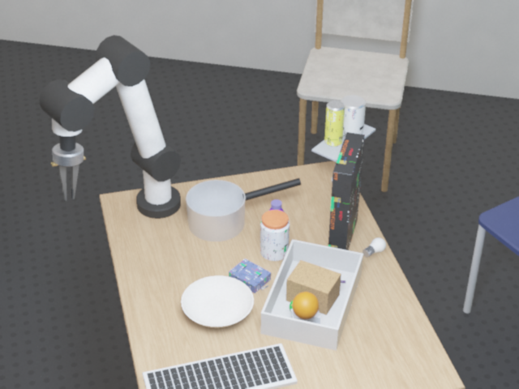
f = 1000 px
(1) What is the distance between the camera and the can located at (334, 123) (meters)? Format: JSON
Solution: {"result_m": 2.91}
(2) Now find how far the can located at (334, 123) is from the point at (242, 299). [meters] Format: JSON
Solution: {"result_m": 0.61}
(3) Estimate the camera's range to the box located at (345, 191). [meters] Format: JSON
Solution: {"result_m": 2.65}
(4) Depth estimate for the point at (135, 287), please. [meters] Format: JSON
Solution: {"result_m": 2.72}
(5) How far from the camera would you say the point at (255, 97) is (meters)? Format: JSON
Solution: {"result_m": 5.04}
